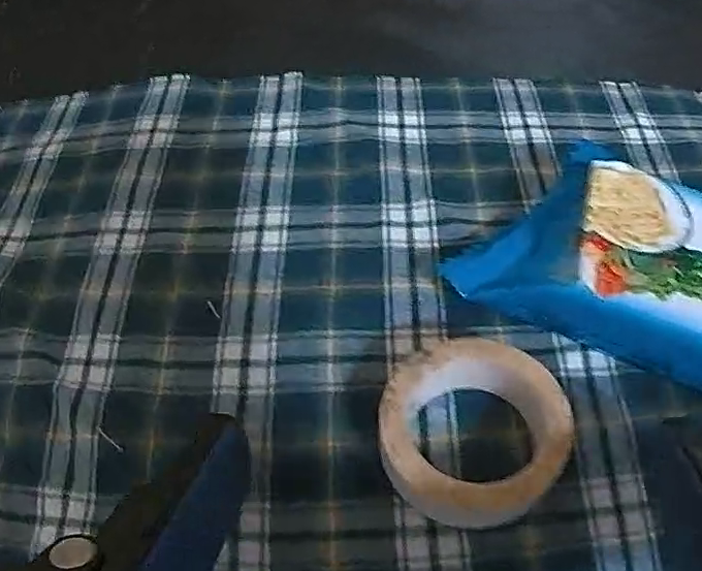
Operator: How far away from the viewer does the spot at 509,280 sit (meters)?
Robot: 0.136 m.
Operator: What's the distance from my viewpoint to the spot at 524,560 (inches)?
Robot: 4.4 in.
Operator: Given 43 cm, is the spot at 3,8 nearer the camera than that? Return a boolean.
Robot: True
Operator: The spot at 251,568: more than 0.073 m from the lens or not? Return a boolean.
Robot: True
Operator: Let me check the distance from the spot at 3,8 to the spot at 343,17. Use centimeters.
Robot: 16.2 cm.
